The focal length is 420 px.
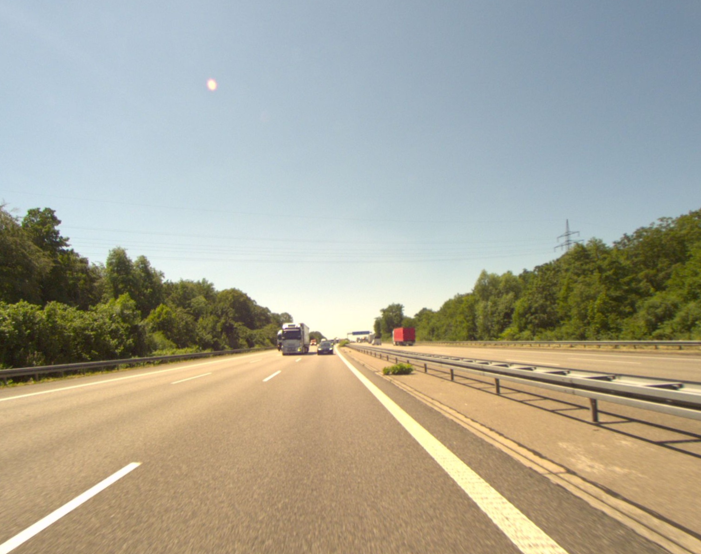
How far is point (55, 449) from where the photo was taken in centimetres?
634

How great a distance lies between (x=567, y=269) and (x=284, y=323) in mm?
36083

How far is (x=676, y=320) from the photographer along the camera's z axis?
104 ft

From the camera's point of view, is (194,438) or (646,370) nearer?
(194,438)

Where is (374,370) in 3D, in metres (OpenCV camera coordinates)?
(1.17, 4.98, 21.91)

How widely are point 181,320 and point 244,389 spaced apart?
39164 millimetres

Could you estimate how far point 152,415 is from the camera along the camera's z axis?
9.37 metres

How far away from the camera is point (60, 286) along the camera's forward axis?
62.3 m

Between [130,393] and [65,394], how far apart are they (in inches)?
100

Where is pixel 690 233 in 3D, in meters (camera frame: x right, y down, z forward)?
(46.48, -5.27, 63.78)

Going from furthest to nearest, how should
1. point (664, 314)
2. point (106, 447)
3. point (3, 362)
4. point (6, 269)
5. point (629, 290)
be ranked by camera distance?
point (6, 269), point (629, 290), point (664, 314), point (3, 362), point (106, 447)

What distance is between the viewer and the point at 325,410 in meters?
9.79

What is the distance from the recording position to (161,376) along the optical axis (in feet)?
69.2

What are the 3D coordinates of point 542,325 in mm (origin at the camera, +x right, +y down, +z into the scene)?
(22974, 6183, 52968)

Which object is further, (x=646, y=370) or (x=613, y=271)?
(x=613, y=271)

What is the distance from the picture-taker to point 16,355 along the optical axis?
71.4 feet

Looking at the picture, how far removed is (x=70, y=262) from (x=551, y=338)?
230 feet

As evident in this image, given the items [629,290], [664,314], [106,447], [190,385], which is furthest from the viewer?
[629,290]

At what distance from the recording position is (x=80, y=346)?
94.8 ft

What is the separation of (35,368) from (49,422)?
17.2 metres

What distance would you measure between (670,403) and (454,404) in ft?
16.0

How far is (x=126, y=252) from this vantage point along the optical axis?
7390cm

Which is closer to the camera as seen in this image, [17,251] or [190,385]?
[190,385]
